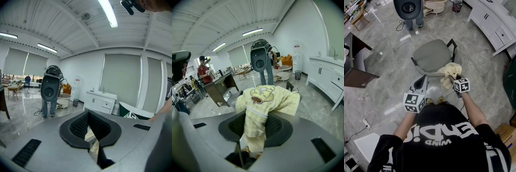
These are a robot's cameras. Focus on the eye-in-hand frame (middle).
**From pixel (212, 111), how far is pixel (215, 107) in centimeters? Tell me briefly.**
As the crow flies, pixel (212, 111) to pixel (215, 107) is 16 cm.

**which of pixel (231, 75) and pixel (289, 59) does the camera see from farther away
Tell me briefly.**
From the camera's viewpoint, the farther of pixel (231, 75) and pixel (289, 59) is pixel (289, 59).

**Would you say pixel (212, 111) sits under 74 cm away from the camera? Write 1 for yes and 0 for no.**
0

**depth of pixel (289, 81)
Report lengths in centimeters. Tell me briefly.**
The depth of pixel (289, 81) is 149 cm.

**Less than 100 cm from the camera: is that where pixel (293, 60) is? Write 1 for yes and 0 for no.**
0

